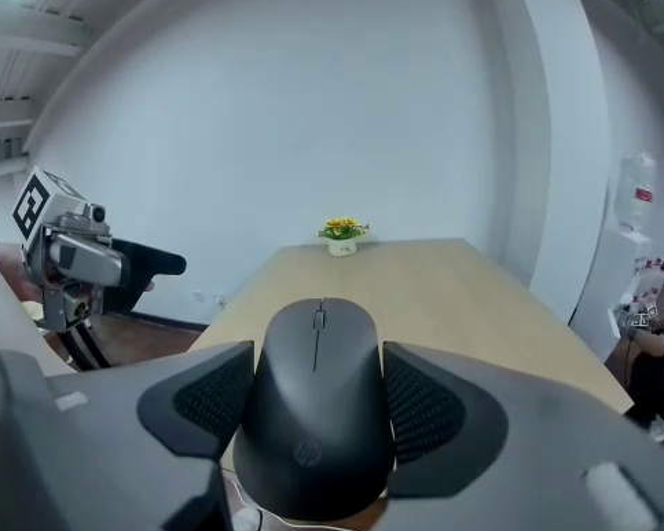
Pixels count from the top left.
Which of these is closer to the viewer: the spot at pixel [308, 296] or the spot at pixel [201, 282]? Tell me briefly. The spot at pixel [308, 296], it seems.
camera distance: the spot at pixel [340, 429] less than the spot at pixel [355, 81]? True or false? True.
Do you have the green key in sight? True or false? False.
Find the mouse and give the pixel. [318, 406]
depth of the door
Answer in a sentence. This photo doesn't show any door.
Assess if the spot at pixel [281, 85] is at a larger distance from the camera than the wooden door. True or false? I don't see the wooden door anywhere in the frame.
